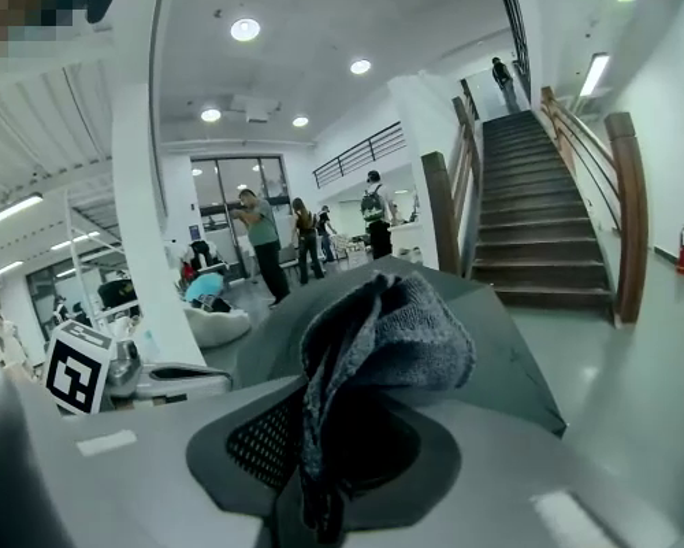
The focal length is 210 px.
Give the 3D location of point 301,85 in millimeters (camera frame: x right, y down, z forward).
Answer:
(-1126, -5567, 4801)

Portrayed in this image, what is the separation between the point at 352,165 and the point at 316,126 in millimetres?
2205

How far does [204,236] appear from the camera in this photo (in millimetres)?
5692

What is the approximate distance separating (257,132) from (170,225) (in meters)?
4.31

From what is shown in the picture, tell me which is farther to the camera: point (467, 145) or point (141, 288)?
point (467, 145)

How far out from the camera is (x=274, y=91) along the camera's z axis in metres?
4.73

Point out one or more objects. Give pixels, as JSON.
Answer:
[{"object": "cloth", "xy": [376, 334]}, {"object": "staircase", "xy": [542, 204]}]

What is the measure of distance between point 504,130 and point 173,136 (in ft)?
28.12

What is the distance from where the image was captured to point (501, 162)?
248.4 centimetres

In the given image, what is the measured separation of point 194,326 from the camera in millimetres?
1738

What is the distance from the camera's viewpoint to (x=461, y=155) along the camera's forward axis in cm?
215.5

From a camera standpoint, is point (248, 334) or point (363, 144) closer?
point (248, 334)

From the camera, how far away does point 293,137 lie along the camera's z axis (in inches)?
282.05

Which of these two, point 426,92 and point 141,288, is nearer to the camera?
point 141,288

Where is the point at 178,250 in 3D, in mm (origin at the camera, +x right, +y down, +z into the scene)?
(-4752, -703, 5039)

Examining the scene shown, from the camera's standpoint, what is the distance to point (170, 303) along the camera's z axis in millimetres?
1100

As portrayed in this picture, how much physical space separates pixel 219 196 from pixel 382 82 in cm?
639.0

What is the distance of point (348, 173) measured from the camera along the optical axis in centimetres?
707.9
